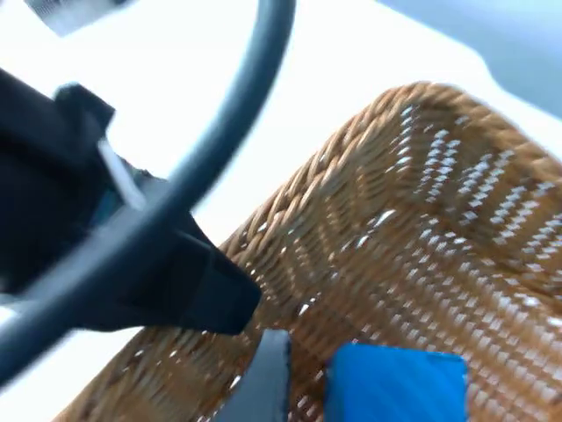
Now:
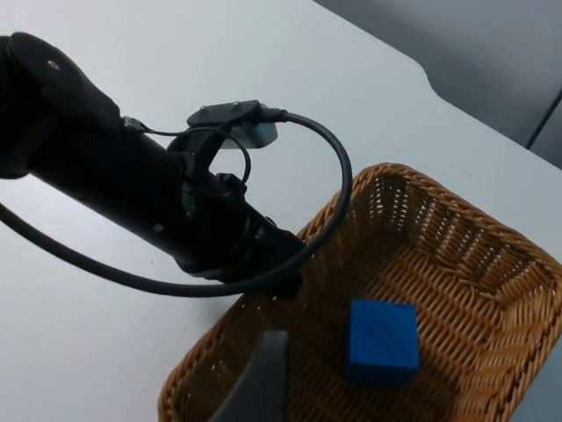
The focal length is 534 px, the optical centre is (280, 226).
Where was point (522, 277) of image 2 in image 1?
out of view
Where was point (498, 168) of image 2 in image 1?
out of view
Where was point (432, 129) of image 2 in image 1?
hidden
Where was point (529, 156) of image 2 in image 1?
out of view
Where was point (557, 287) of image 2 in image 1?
out of view
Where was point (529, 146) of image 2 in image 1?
out of view
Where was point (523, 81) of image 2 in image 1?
out of view
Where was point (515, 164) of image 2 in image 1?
out of view
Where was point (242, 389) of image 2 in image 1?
on the gripper
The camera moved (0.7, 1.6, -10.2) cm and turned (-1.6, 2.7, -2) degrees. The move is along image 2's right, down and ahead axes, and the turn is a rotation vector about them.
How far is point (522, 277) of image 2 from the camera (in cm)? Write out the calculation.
Same point in image 1: out of view, so can't triangulate
Depth ≈ 43.6 cm
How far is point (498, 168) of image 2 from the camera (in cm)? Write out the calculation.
Same point in image 1: out of view, so can't triangulate
Depth ≈ 55.1 cm
